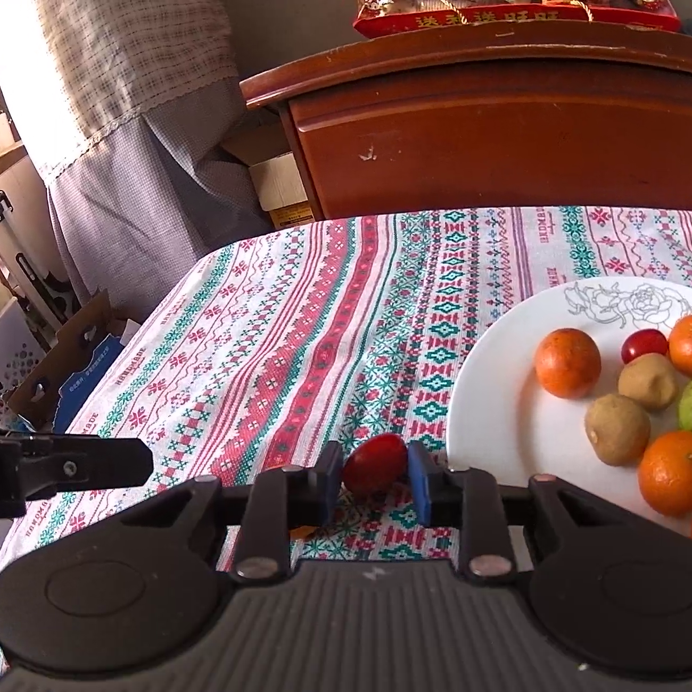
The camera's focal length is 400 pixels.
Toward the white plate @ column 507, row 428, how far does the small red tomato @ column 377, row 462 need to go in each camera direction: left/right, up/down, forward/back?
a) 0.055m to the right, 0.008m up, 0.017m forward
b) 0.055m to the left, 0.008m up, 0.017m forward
a
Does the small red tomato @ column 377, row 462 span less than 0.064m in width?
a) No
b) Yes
b
